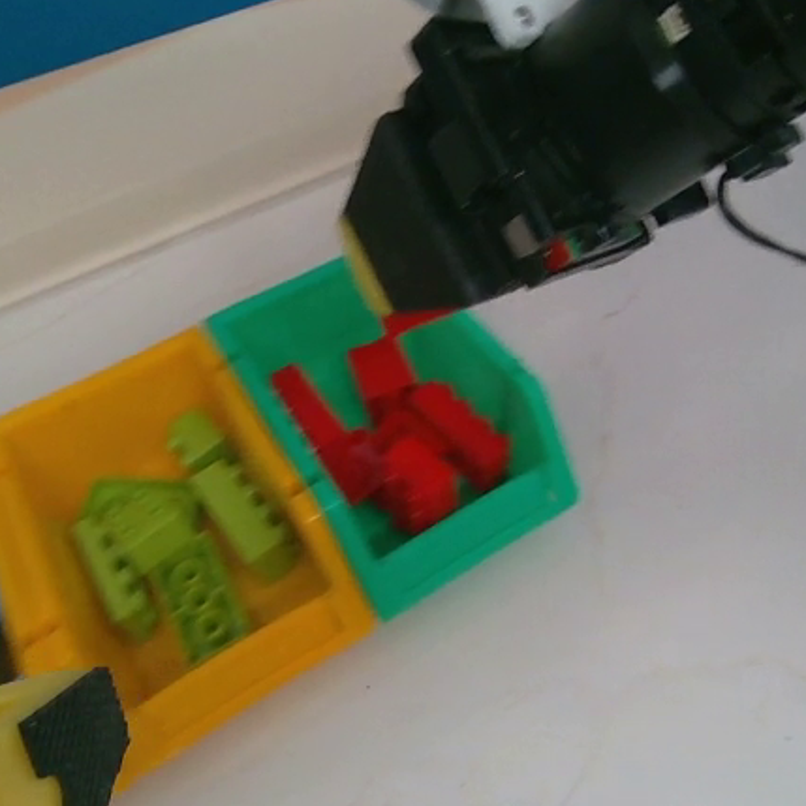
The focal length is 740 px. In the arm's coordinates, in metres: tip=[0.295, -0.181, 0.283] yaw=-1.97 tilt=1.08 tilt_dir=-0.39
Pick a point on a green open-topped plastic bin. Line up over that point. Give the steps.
Green open-topped plastic bin: pixel (310, 318)
Where the gripper would land: below the picture
Error right in the picture ≈ -0.100 m
Error up in the picture ≈ 0.273 m
Picture right, in the arm's axes = (cos(yaw), sin(yaw)) = (cos(-1.97), sin(-1.97)) = (-0.389, -0.921)
Picture up, in the arm's axes = (-sin(yaw), cos(yaw)) = (0.921, -0.389)
Move = error right · picture right + error up · picture up = -0.100 · (-0.389, -0.921) + 0.273 · (0.921, -0.389) = (0.290, -0.014) m
New position = tip + move = (0.295, -0.181) + (0.290, -0.014) = (0.585, -0.195) m
Length of the move = √(0.290² + (-0.014)²) = 0.290 m
Already lined up (within 0.02 m)? 0.290 ≥ 0.02, so no
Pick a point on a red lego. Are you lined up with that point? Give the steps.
Red lego: pixel (382, 369)
Where the gripper would land: below the picture
Error right in the picture ≈ -0.060 m
Error up in the picture ≈ 0.253 m
Picture right, in the arm's axes = (cos(yaw), sin(yaw)) = (cos(-1.97), sin(-1.97)) = (-0.389, -0.921)
Picture up, in the arm's axes = (-sin(yaw), cos(yaw)) = (0.921, -0.389)
Move = error right · picture right + error up · picture up = -0.060 · (-0.389, -0.921) + 0.253 · (0.921, -0.389) = (0.256, -0.043) m
New position = tip + move = (0.295, -0.181) + (0.256, -0.043) = (0.551, -0.224) m
Length of the move = √(0.256² + (-0.043)²) = 0.260 m
Lined up (within 0.02 m)? 0.260 ≥ 0.02, so no
